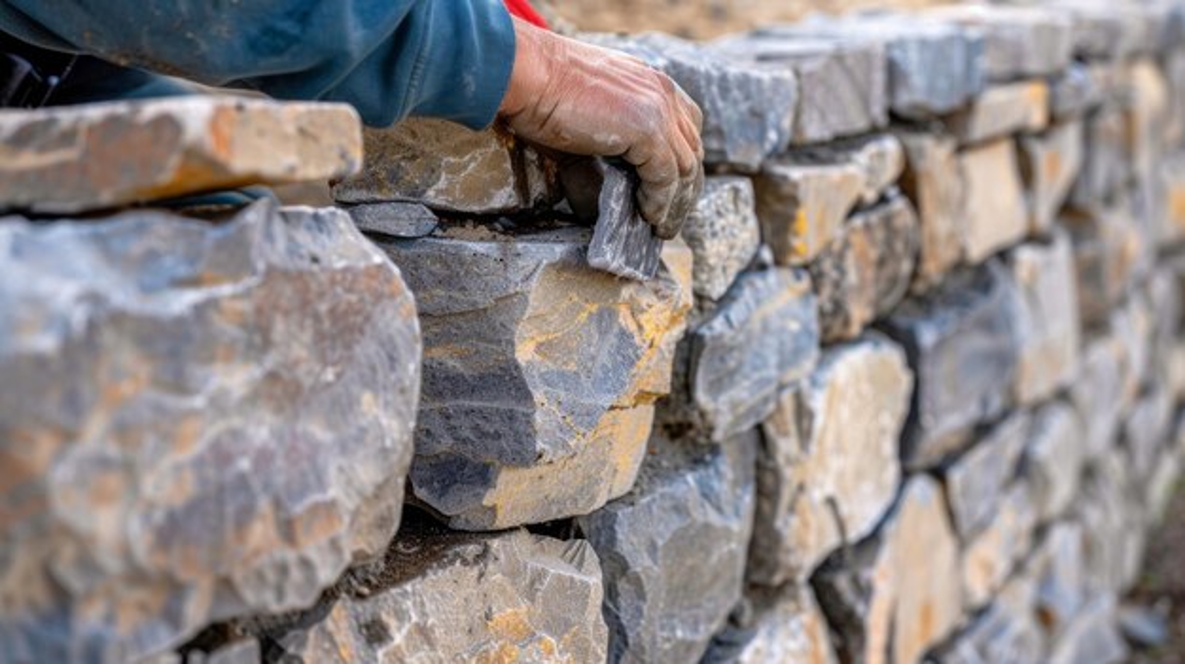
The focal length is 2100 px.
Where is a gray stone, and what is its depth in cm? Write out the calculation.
Position in the image: (532, 373)
Edge pixels: (513, 524), (551, 229)
Span in the image = √((551 − 513)² + (524 − 229)²) = 297 px
True span ≈ 19.6 cm
Distance from the camera = focal length × true span / span in the image = 2100 × 19.6 / 297 = 138.6 cm
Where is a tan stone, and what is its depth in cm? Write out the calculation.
Position in the image: (830, 458)
Edge pixels: (771, 585), (884, 339)
Span in the image = √((884 − 771)² + (585 − 339)²) = 271 px
True span ≈ 23.6 cm
Distance from the camera = focal length × true span / span in the image = 2100 × 23.6 / 271 = 182.9 cm
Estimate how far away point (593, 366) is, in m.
1.418
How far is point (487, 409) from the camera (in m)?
1.371
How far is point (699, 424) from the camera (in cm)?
161.4
